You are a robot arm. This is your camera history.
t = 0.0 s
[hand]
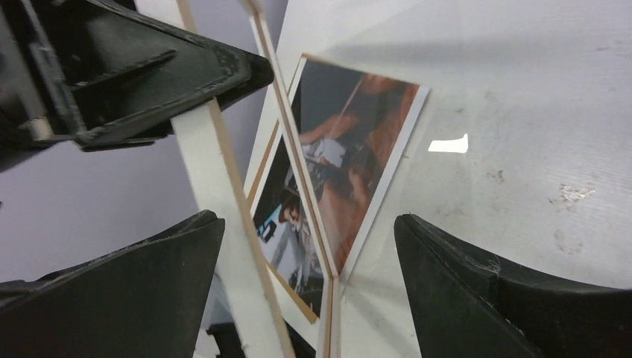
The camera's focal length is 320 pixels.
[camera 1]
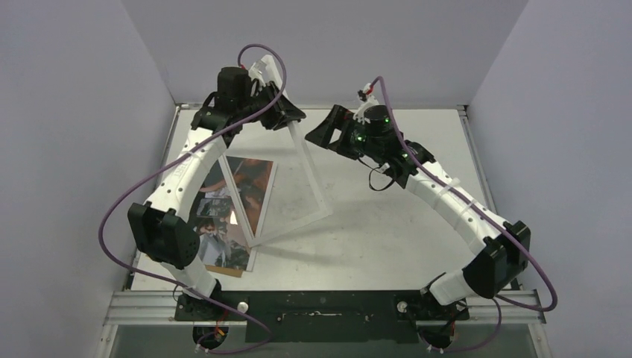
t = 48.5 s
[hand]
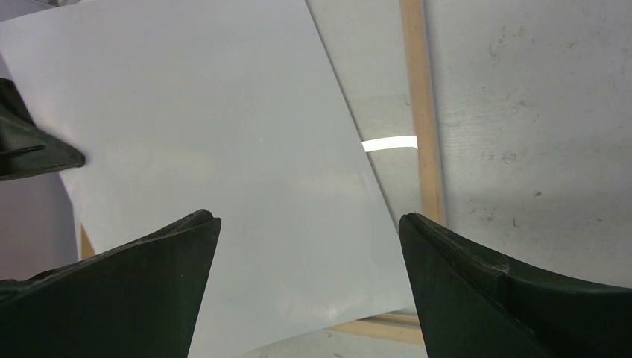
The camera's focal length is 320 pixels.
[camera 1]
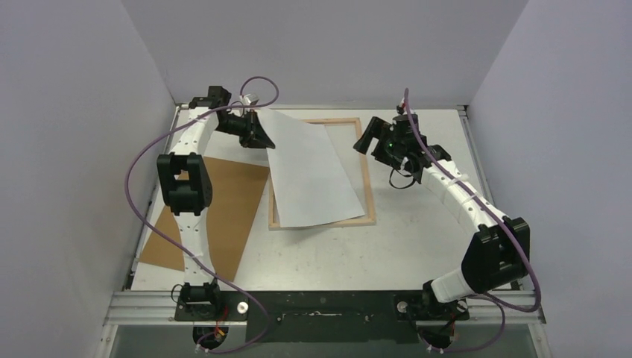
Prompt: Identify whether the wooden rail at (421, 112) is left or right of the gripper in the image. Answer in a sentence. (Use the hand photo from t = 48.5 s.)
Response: The answer is right.

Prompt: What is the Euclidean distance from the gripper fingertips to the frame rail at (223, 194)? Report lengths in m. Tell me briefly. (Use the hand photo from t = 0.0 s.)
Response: About 0.046 m.

